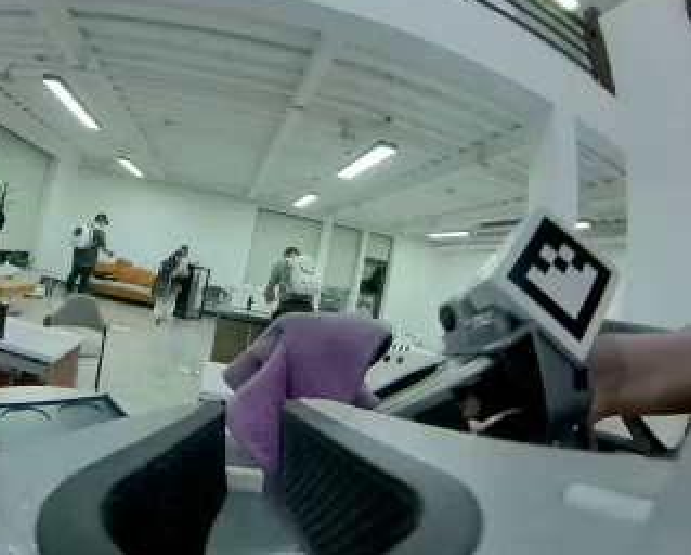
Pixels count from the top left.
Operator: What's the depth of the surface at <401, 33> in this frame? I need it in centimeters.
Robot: About 150 cm.
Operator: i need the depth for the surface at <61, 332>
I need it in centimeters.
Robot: About 128 cm.
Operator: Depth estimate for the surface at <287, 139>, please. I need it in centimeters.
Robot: About 326 cm.
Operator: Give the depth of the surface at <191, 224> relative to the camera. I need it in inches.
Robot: About 186 in.
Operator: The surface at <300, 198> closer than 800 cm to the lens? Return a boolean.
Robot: True
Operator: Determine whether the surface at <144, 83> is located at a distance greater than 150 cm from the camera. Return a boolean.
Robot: True
